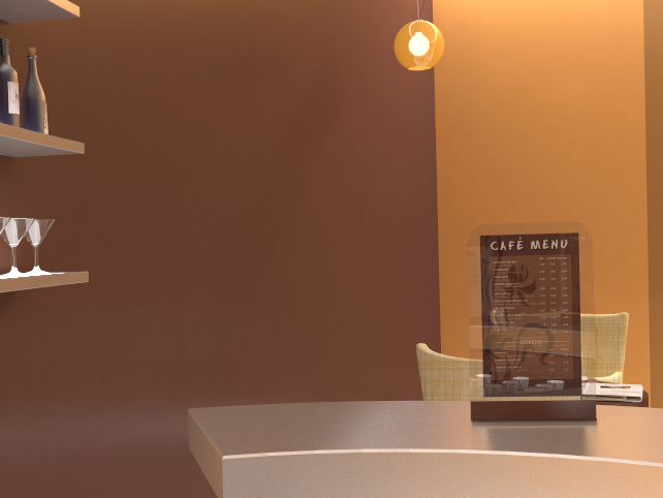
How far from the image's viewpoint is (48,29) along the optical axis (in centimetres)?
326

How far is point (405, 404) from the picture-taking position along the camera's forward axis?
215 cm

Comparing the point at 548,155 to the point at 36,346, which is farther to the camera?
the point at 548,155

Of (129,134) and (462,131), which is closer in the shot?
(129,134)

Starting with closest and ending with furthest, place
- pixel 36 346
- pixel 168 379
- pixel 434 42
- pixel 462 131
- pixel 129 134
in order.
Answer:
pixel 36 346 < pixel 129 134 < pixel 168 379 < pixel 434 42 < pixel 462 131

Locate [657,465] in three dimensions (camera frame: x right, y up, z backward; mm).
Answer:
(545, -363, -1562)

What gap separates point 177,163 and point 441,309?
10.6 ft

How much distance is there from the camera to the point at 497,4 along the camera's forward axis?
664 centimetres

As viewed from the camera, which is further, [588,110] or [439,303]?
[439,303]

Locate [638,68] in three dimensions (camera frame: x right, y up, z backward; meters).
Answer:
(2.00, 1.17, -6.11)

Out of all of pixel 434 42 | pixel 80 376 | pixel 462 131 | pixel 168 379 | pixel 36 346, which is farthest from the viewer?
pixel 462 131

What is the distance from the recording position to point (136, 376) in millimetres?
3848

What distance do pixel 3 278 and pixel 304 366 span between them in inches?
120

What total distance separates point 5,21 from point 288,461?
1.99 m

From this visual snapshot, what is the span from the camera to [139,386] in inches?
152

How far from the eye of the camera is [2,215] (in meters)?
2.93

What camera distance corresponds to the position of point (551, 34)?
6428mm

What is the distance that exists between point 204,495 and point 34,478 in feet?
4.72

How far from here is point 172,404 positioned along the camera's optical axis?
414cm

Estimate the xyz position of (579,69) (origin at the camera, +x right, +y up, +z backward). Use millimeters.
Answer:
(1675, 1211, -6323)

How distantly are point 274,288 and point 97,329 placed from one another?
165 cm

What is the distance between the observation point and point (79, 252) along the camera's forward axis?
343 cm

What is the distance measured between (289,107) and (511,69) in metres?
2.05
